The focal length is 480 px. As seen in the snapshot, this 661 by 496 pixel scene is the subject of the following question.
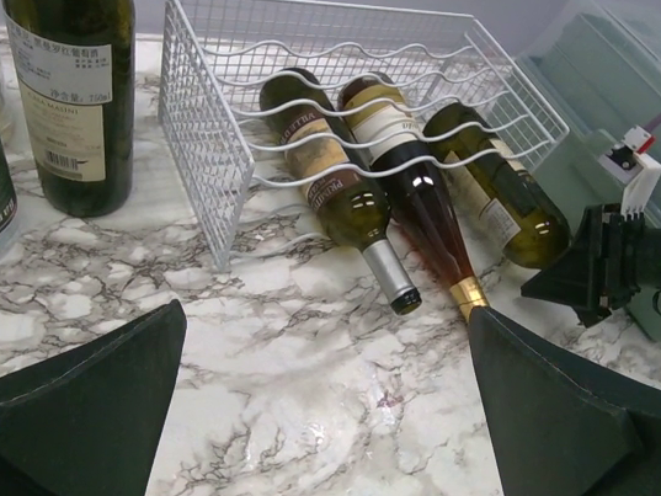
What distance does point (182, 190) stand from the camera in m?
0.48

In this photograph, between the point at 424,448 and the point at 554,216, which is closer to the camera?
the point at 424,448

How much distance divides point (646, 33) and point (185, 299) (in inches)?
24.40

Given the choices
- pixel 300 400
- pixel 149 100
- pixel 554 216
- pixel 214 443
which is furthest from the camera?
pixel 149 100

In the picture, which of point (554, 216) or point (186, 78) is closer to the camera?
point (186, 78)

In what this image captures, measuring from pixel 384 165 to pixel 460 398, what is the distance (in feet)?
0.82

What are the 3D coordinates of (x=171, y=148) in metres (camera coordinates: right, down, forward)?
(-0.163, -0.102, 0.502)

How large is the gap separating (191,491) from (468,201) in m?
0.41

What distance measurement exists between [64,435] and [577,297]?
477 millimetres

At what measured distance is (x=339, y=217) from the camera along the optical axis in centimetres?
45.7

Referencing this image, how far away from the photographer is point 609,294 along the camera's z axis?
438 millimetres

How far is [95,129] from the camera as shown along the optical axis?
0.36m

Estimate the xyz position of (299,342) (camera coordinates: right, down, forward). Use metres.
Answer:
(-0.027, 0.085, 0.431)

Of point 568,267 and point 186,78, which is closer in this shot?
point 186,78

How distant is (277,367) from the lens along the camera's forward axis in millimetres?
412

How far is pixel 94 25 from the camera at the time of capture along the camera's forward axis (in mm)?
301

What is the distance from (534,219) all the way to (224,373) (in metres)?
0.34

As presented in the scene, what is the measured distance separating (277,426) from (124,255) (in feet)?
0.65

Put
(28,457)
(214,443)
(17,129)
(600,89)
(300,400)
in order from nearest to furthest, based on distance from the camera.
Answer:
(28,457), (214,443), (300,400), (17,129), (600,89)

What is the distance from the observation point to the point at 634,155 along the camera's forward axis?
1.405 ft

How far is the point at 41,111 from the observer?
1.119 feet

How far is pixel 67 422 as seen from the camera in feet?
0.29

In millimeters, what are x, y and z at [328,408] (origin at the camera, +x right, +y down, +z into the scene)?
(-2, 135, 405)
